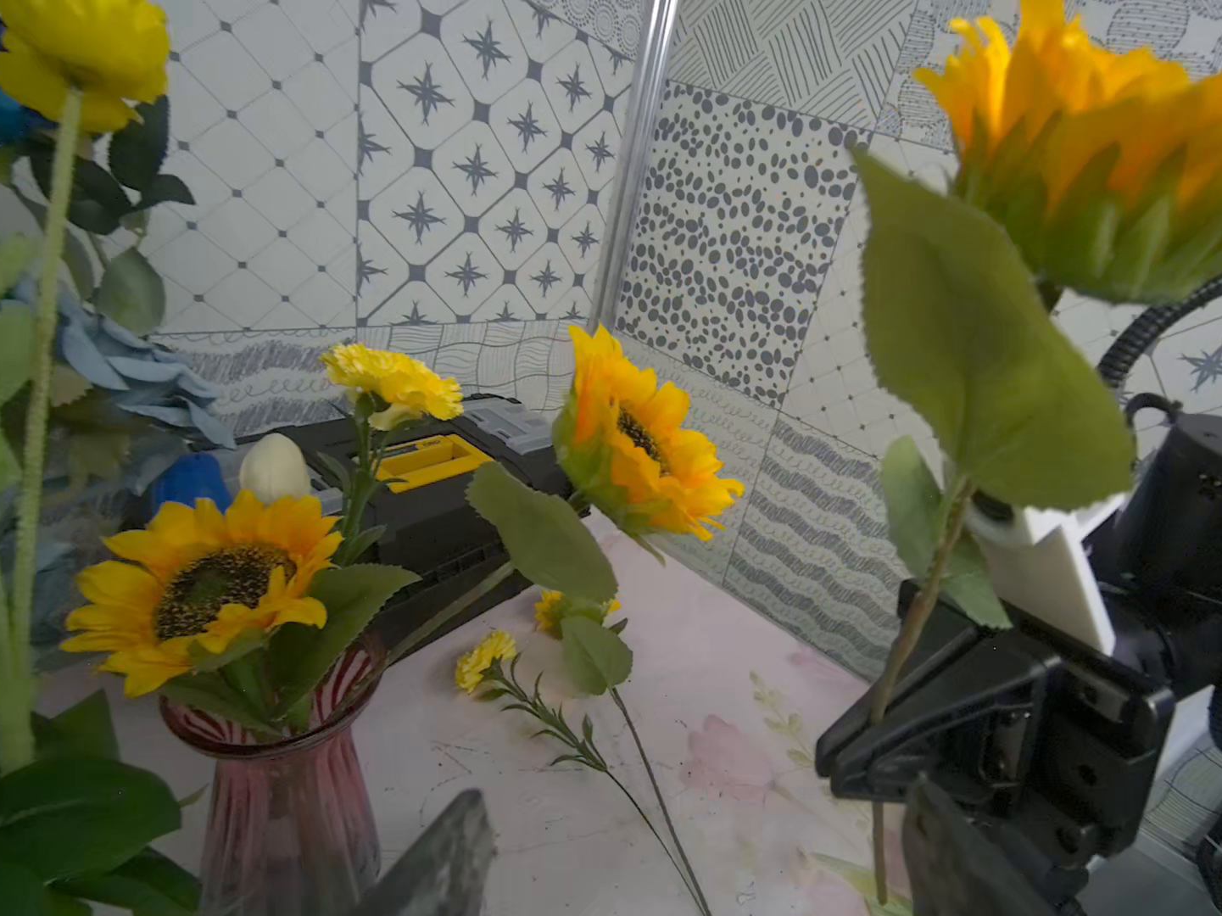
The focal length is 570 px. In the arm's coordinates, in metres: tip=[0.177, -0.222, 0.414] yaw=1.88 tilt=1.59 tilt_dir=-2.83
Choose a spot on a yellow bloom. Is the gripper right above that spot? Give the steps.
Yellow bloom: pixel (219, 578)
Going straight down, the gripper lands: below the picture
Gap right in the picture ≈ -0.191 m
Gap up in the picture ≈ 0.146 m
Picture right, in the arm's axes = (cos(yaw), sin(yaw)) = (cos(1.88), sin(1.88)) = (-0.304, 0.953)
Picture up, in the arm's axes = (-sin(yaw), cos(yaw)) = (-0.953, -0.304)
Move = gap right × picture right + gap up × picture up = -0.191 × (-0.304, 0.953) + 0.146 × (-0.953, -0.304) = (-0.081, -0.226) m
Target = tip + move = (0.177, -0.222) + (-0.081, -0.226) = (0.096, -0.448) m
Distance to move = √((-0.081)² + (-0.226)²) = 0.240 m
Lined up (within 0.02 m)? 0.240 ≥ 0.02, so no
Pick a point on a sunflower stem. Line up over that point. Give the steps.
Sunflower stem: pixel (55, 231)
Going straight down, the gripper lands: below the picture
Gap right in the picture ≈ -0.224 m
Gap up in the picture ≈ 0.140 m
Picture right, in the arm's axes = (cos(yaw), sin(yaw)) = (cos(1.88), sin(1.88)) = (-0.304, 0.953)
Picture up, in the arm's axes = (-sin(yaw), cos(yaw)) = (-0.953, -0.304)
Move = gap right × picture right + gap up × picture up = -0.224 × (-0.304, 0.953) + 0.140 × (-0.953, -0.304) = (-0.065, -0.256) m
Target = tip + move = (0.177, -0.222) + (-0.065, -0.256) = (0.112, -0.478) m
Distance to move = √((-0.065)² + (-0.256)²) = 0.264 m
Lined up already (within 0.02 m)? 0.264 ≥ 0.02, so no
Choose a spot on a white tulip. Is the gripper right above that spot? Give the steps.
White tulip: pixel (276, 478)
Going straight down, the gripper lands: below the picture
Gap right in the picture ≈ -0.226 m
Gap up in the picture ≈ 0.241 m
Picture right, in the arm's axes = (cos(yaw), sin(yaw)) = (cos(1.88), sin(1.88)) = (-0.304, 0.953)
Picture up, in the arm's axes = (-sin(yaw), cos(yaw)) = (-0.953, -0.304)
Move = gap right × picture right + gap up × picture up = -0.226 × (-0.304, 0.953) + 0.241 × (-0.953, -0.304) = (-0.161, -0.289) m
Target = tip + move = (0.177, -0.222) + (-0.161, -0.289) = (0.016, -0.511) m
Distance to move = √((-0.161)² + (-0.289)²) = 0.331 m
Lined up (within 0.02 m)? 0.331 ≥ 0.02, so no
